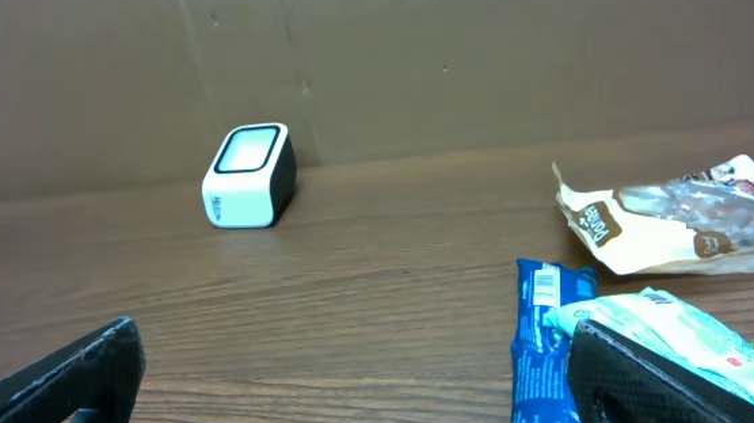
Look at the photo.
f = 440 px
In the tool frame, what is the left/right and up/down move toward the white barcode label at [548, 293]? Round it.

right 14 centimeters, down 13 centimeters

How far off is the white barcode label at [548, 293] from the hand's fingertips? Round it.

26 centimeters

